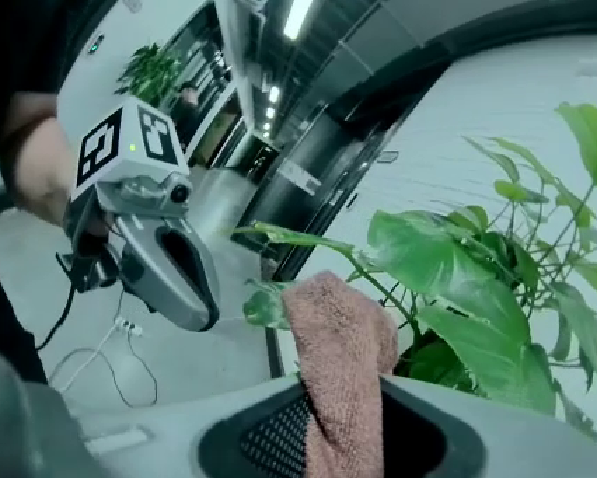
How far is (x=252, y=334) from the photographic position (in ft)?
6.387

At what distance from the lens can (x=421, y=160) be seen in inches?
46.06

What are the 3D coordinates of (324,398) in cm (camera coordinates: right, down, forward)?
(0.7, 6.0, 6.7)

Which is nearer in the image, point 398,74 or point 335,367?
point 335,367

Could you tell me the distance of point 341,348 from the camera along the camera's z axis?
2.99 inches

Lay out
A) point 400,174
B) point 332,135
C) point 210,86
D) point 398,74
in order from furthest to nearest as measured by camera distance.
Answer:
point 210,86 → point 332,135 → point 398,74 → point 400,174

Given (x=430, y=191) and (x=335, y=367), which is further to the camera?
(x=430, y=191)

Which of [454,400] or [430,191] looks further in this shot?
[430,191]

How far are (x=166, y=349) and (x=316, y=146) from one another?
3223 mm

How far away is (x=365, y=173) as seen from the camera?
1774 mm

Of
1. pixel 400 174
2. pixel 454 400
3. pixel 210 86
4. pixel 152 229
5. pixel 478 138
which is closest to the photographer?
pixel 454 400

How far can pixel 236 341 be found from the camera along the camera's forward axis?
5.873ft

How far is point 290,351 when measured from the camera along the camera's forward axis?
143.9 cm

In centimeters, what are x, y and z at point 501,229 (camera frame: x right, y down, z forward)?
(70.4, -5.8, 54.1)

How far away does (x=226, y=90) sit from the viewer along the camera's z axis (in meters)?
4.288

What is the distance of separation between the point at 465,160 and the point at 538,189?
0.442m

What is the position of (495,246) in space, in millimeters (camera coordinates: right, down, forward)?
(272, 2, 217)

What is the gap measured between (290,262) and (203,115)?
3.886m

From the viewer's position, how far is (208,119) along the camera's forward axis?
442.6 centimetres

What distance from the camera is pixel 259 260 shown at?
11.262 feet

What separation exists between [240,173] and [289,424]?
17.626ft

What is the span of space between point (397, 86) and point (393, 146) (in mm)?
1585

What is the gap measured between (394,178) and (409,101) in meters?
1.211
